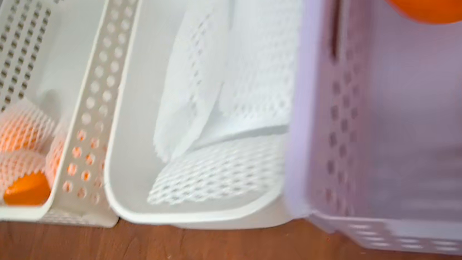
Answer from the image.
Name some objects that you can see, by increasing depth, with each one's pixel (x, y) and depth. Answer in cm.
1. white foam fruit net: [232, 168], 24.6 cm
2. orange fruit: [33, 188], 38.2 cm

